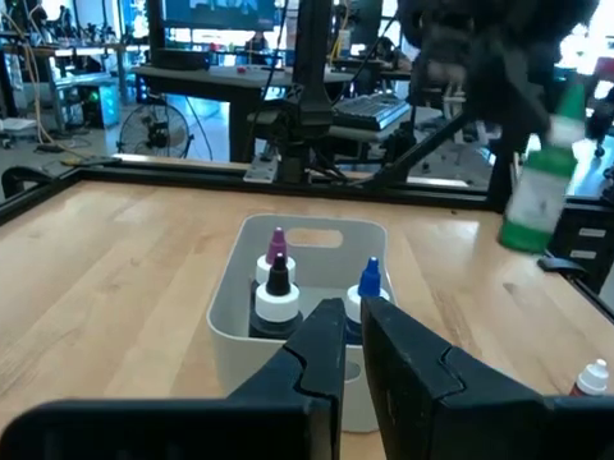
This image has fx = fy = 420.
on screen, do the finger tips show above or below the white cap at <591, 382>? Above
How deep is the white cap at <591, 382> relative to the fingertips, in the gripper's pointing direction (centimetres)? Approx. 14.6 cm
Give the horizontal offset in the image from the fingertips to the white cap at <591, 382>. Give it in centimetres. Right: 19.1 cm
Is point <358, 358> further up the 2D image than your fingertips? No
